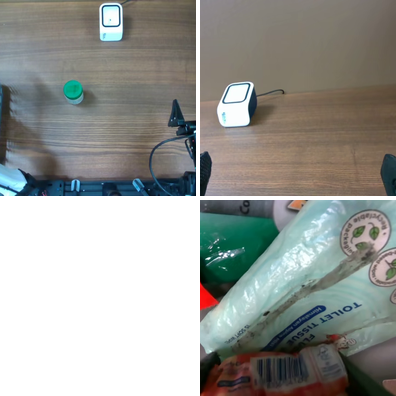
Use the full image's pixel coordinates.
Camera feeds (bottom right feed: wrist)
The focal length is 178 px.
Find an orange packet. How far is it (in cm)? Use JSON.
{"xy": [264, 379], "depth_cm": 6.9}
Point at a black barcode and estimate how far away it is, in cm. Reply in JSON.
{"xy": [276, 369], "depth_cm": 7.3}
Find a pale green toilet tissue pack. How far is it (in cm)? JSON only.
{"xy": [319, 282], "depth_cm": 6.7}
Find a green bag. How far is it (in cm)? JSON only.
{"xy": [221, 243], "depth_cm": 7.9}
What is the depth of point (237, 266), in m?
0.085
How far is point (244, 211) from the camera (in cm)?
7.2
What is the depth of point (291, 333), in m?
0.089
